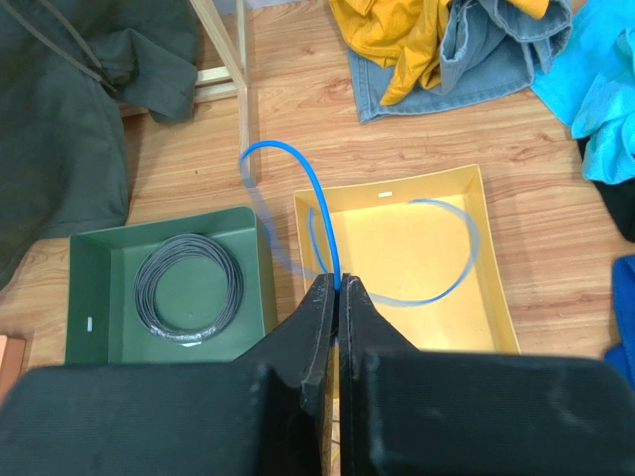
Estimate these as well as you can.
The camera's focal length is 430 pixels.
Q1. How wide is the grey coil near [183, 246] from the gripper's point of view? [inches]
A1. approximately 4.6 inches

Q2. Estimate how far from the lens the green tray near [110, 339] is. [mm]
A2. approximately 458 millimeters

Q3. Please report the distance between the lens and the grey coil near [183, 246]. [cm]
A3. approximately 47.8 centimeters

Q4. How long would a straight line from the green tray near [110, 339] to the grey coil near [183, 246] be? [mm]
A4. approximately 125 millimeters

